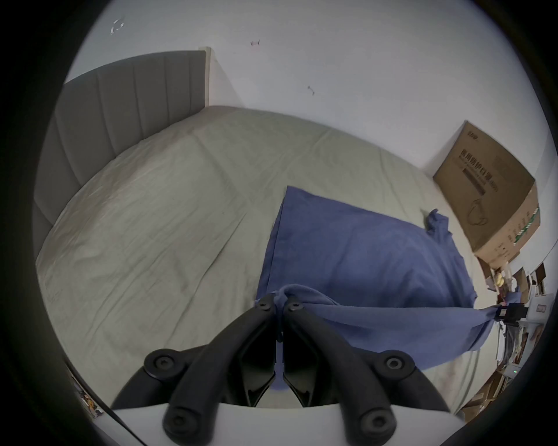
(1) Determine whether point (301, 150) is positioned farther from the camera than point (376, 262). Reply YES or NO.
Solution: YES
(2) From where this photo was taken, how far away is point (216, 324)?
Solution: Approx. 17 cm
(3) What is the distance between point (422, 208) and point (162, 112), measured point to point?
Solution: Approx. 106 cm
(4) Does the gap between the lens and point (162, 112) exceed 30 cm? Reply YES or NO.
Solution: YES
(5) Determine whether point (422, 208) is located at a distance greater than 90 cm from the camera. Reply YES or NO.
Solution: NO
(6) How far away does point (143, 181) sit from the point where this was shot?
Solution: Approx. 29 cm
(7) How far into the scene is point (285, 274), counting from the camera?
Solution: Approx. 22 cm
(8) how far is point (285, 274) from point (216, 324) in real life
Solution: Approx. 11 cm
